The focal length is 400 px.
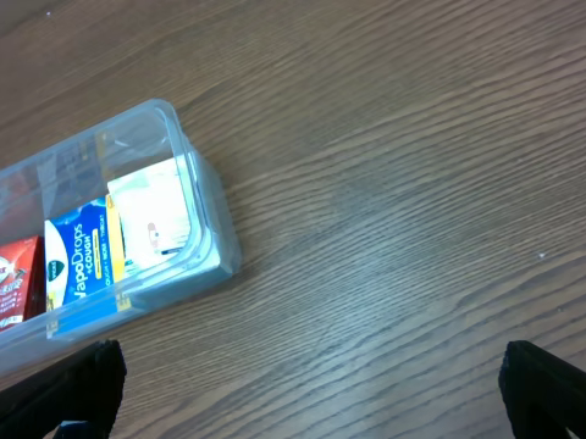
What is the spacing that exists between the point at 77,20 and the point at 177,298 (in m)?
0.410

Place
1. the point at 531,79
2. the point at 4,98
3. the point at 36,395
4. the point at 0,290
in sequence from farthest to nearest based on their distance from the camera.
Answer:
the point at 4,98 > the point at 0,290 > the point at 531,79 > the point at 36,395

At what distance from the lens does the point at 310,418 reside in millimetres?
292

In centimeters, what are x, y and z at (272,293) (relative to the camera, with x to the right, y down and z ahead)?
(-1.6, 6.1, 32.9)

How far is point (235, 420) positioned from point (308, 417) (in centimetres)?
5.8

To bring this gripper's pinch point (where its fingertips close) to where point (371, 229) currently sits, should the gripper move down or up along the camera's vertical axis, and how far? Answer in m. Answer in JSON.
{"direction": "up", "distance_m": 0.026}

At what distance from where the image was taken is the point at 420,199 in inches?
12.54

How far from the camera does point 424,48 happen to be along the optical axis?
360 millimetres

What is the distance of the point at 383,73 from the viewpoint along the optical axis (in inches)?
14.34

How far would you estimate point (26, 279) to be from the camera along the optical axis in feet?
1.167

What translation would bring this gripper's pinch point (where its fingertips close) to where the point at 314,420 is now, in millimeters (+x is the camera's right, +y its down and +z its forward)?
(13, 113, 196)

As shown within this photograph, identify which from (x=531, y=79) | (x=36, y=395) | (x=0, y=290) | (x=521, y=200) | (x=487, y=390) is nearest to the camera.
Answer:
(x=36, y=395)

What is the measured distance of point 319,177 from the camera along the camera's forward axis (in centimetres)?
35.0

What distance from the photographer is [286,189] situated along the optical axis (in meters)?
0.355

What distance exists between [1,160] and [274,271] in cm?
37.1

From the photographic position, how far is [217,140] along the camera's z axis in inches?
15.48

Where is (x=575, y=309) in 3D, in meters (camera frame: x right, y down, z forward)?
(0.195, 0.062, 0.264)

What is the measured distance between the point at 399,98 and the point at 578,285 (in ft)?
0.672

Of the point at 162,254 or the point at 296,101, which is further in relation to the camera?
the point at 296,101

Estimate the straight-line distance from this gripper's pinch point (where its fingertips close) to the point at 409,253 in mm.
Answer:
231

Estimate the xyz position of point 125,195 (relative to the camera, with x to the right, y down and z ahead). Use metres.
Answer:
(-0.143, -0.020, 0.343)

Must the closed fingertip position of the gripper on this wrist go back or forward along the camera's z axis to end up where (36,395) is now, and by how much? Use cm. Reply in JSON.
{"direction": "back", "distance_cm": 2.5}

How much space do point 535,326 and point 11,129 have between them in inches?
22.82

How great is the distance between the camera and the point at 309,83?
38.3 centimetres

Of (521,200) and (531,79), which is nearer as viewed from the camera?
(521,200)

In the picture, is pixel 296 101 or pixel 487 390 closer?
pixel 487 390

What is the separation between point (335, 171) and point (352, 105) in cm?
6.7
